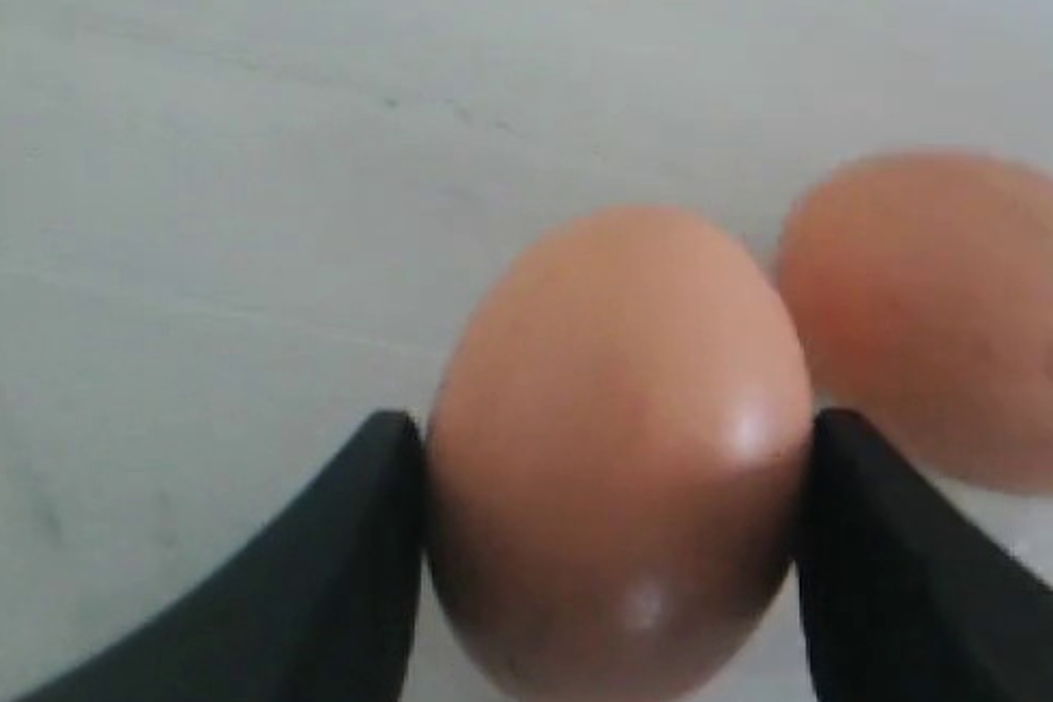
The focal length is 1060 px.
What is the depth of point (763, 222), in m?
0.185
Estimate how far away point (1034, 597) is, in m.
0.081
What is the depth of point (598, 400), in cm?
10.2
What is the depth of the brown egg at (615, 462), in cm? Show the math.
True size ≈ 3.8 cm
Opposite edges: (433, 430), (797, 494)
Size in pixels = √((797 - 433)² + (494 - 430)²) = 370 px
Distance from the camera = focal length · true size / size in pixels = 1060 · 3.8 / 370 = 10.9 cm
